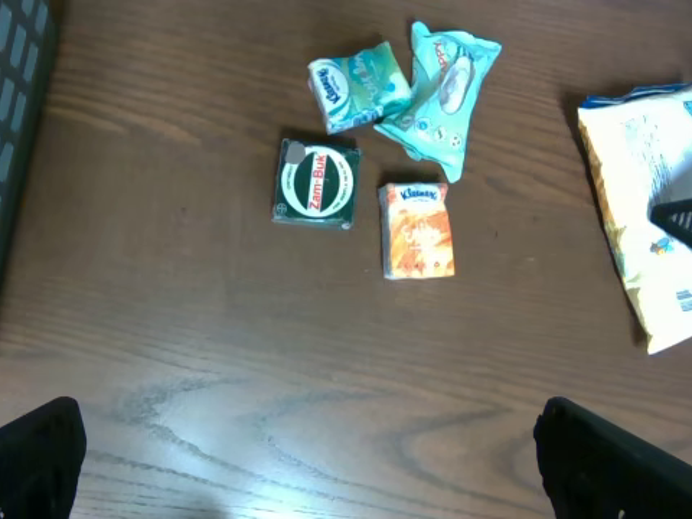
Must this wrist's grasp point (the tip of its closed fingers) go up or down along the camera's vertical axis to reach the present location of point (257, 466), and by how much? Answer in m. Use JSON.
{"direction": "down", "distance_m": 0.129}

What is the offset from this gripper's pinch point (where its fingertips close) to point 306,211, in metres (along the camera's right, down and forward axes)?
(-0.022, -0.071, 0.263)

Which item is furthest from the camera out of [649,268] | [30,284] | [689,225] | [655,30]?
[655,30]

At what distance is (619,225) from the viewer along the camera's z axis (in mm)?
404

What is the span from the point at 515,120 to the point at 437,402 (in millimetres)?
251

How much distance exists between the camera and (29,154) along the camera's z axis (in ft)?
1.119

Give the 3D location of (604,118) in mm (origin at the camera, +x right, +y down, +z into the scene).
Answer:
(203, -111, 385)

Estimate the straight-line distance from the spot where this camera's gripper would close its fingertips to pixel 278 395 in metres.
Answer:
0.287

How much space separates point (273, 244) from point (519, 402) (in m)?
0.244

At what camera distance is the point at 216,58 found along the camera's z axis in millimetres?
378

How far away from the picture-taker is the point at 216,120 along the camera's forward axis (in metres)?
0.374

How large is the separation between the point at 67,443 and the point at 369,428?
31.9 cm

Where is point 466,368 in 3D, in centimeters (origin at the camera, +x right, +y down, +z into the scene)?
(9.8, 9.0, 39.6)

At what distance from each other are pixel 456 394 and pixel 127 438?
264mm

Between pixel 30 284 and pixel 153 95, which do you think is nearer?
pixel 30 284

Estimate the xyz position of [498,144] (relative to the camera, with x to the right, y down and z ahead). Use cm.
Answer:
(13.0, -9.9, 41.5)

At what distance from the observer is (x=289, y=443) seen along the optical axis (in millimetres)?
367

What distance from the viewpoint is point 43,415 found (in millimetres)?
79

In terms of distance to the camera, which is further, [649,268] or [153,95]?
[649,268]

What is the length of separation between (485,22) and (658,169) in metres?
0.189

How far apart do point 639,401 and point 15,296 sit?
20.51 inches

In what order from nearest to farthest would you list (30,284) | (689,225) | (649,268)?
(30,284)
(689,225)
(649,268)

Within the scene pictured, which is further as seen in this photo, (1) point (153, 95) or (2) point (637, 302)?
(2) point (637, 302)

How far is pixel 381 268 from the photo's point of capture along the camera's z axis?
0.390 meters

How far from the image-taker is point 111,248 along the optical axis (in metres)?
0.353

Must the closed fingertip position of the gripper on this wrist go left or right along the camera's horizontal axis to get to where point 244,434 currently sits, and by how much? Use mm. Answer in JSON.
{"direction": "left", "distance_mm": 71}

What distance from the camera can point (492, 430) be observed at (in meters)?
0.396
